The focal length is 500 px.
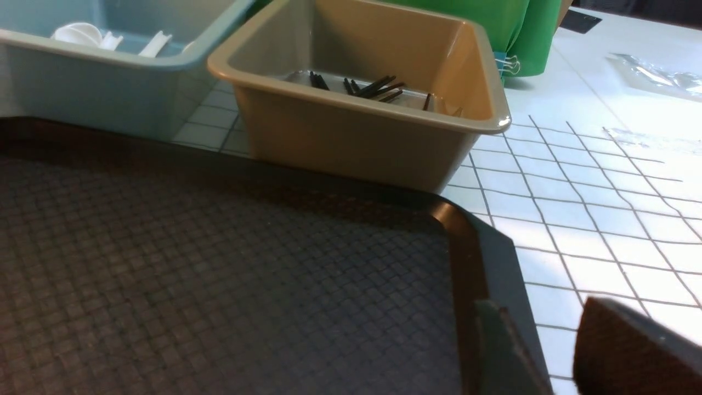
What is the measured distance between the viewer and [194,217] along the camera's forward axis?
35.2cm

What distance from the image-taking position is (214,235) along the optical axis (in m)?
0.34

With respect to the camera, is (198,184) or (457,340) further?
(198,184)

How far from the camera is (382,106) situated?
356mm

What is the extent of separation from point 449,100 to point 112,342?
0.42 m

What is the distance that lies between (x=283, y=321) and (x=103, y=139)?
235mm

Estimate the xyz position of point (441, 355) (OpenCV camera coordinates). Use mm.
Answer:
(46, 84, 283)

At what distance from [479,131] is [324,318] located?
170 millimetres

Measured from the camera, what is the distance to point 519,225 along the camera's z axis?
42.3 centimetres

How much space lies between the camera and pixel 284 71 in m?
0.55

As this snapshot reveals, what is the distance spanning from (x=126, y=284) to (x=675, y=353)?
0.927 ft

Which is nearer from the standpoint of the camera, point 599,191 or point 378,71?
point 599,191

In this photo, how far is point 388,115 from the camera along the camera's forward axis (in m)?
0.35

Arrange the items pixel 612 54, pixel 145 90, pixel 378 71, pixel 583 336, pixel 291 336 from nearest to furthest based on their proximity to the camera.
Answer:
1. pixel 583 336
2. pixel 291 336
3. pixel 145 90
4. pixel 378 71
5. pixel 612 54

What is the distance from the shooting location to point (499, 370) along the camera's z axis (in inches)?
3.37

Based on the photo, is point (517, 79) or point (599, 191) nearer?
point (599, 191)

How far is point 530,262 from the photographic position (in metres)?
0.39

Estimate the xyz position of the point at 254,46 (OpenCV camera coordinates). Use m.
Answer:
(-0.094, -0.140, 0.437)

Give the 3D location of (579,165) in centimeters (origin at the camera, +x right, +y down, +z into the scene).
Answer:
(23.2, -4.4, 53.0)

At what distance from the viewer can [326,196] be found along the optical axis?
0.40 meters

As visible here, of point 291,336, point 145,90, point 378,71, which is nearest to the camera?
point 291,336

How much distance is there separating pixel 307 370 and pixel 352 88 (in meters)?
0.40

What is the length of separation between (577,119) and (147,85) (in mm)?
507
